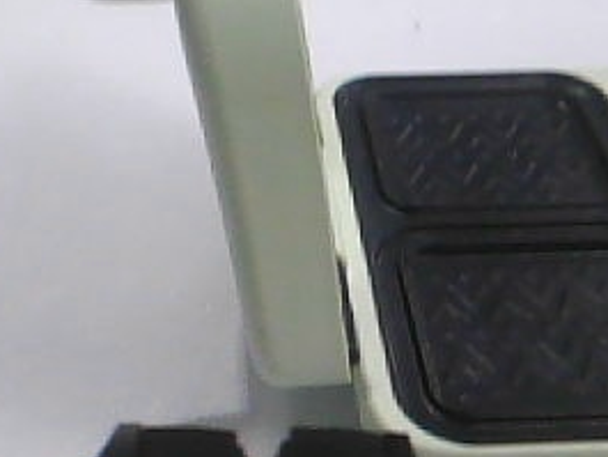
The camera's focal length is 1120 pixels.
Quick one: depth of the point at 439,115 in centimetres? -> approximately 56 centimeters
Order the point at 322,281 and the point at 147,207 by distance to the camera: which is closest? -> the point at 322,281
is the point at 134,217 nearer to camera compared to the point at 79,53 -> yes
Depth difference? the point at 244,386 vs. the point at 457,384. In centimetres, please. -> approximately 7 centimeters
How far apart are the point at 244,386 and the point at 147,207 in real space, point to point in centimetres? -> approximately 14 centimeters
